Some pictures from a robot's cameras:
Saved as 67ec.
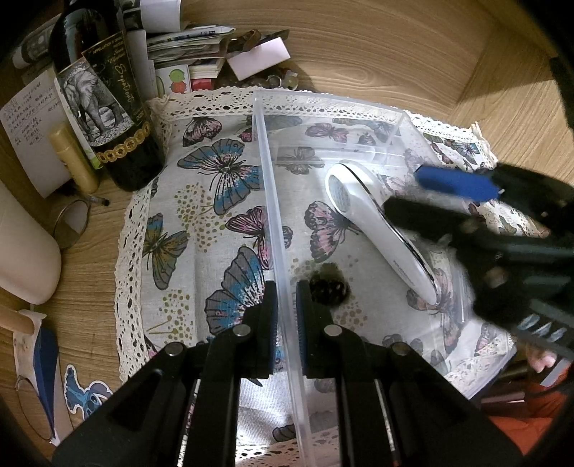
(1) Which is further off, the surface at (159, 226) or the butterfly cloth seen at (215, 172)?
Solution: The butterfly cloth seen at (215, 172).
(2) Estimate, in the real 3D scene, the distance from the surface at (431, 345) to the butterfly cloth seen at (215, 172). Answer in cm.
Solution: 26.3 cm.
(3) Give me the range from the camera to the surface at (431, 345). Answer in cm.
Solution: 14.9 cm.
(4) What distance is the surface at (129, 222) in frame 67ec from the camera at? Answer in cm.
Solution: 17.6 cm.
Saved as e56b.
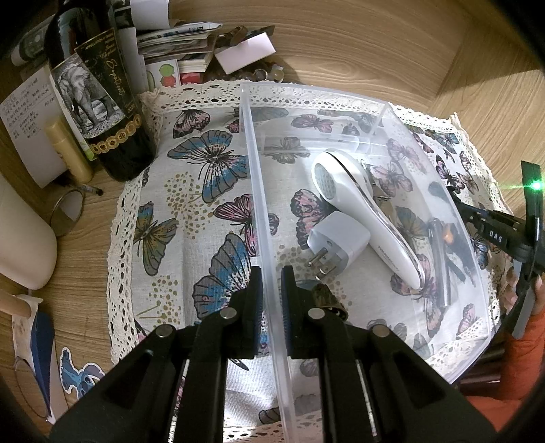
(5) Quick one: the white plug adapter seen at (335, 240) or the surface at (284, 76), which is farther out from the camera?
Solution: The surface at (284, 76).
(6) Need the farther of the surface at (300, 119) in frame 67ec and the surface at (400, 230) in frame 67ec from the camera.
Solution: The surface at (300, 119) in frame 67ec.
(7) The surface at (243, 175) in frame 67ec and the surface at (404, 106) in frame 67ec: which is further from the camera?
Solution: The surface at (404, 106) in frame 67ec.
